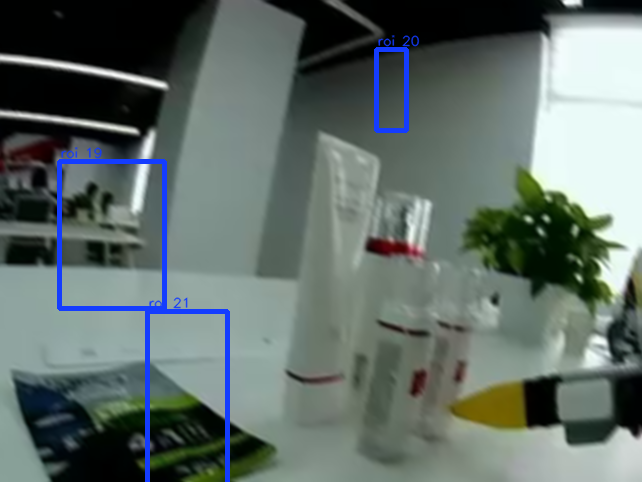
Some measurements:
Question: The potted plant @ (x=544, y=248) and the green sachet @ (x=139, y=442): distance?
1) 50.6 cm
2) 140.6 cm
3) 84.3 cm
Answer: 3) 84.3 cm

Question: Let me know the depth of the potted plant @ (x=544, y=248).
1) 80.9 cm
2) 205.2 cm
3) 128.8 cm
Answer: 1) 80.9 cm

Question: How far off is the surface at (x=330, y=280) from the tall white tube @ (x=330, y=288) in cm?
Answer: 0.5 cm

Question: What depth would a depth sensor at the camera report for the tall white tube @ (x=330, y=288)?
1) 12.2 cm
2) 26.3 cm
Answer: 2) 26.3 cm

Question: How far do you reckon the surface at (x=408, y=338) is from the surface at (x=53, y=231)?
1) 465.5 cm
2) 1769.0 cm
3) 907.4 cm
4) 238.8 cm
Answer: 4) 238.8 cm

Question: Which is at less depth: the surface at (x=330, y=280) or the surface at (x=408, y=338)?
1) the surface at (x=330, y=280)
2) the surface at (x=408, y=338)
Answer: 2) the surface at (x=408, y=338)

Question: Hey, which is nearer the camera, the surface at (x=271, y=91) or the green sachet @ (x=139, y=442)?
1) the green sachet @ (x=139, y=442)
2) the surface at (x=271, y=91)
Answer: 1) the green sachet @ (x=139, y=442)

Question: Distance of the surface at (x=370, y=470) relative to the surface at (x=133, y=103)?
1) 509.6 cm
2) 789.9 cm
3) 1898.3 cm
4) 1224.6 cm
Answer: 1) 509.6 cm

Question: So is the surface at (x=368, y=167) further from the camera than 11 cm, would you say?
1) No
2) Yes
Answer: 2) Yes

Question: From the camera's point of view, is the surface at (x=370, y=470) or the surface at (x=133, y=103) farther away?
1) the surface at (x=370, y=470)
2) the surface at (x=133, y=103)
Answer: 2) the surface at (x=133, y=103)

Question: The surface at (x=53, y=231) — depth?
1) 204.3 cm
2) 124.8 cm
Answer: 1) 204.3 cm

